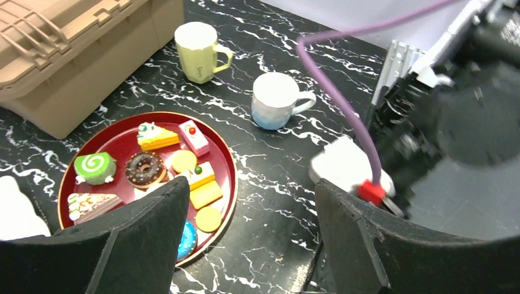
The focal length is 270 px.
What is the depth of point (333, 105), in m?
0.618
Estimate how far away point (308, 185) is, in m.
0.517
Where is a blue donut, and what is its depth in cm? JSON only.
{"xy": [188, 241], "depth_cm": 41.7}
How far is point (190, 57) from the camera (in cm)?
53.1
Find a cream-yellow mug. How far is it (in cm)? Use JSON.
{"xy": [199, 48], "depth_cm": 51.3}
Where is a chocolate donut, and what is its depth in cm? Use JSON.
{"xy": [145, 169], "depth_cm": 48.8}
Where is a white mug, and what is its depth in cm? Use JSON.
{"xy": [276, 94], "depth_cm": 50.5}
